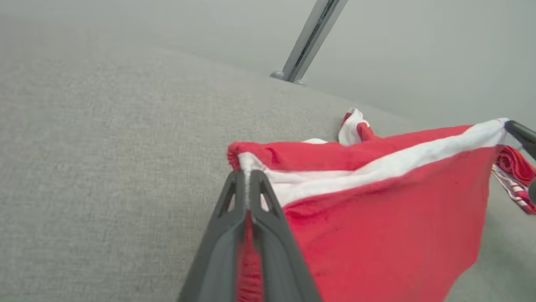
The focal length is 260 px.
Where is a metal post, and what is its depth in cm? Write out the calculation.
Pixel: (316, 22)
Edges: (311, 11), (334, 24)
Size in pixels = √((334 − 311)² + (24 − 11)²) = 26 px
Physical size ≈ 6.5 cm
Depth = focal length × physical size ÷ size in pixels = 260 × 6.5 ÷ 26 = 65.0 cm
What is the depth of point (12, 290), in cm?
12.9
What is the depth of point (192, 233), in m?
0.181
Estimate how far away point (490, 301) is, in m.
0.241
